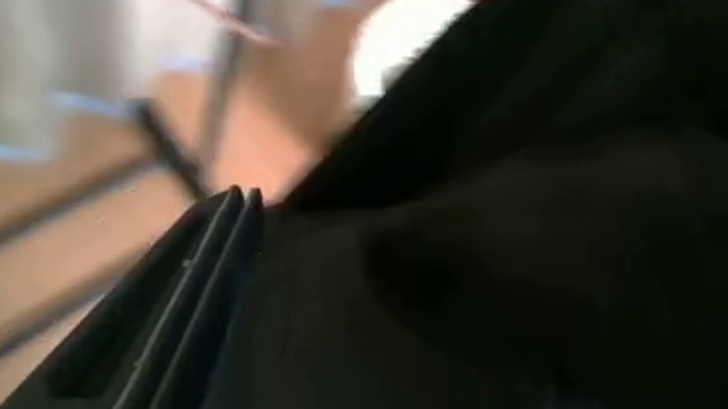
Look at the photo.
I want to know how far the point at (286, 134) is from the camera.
1422 mm

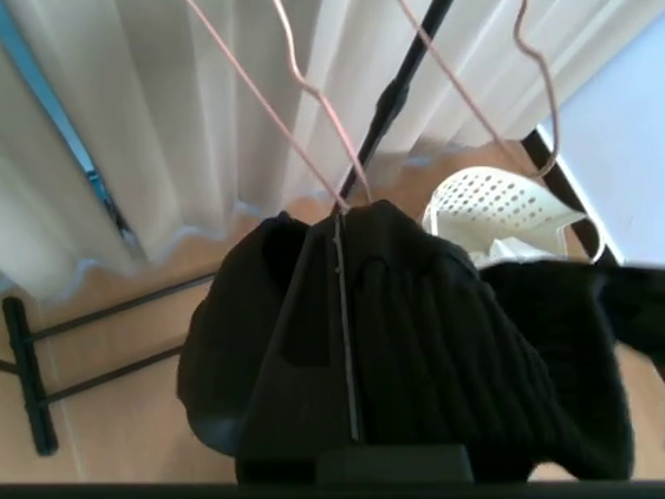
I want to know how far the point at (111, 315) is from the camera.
1212 mm

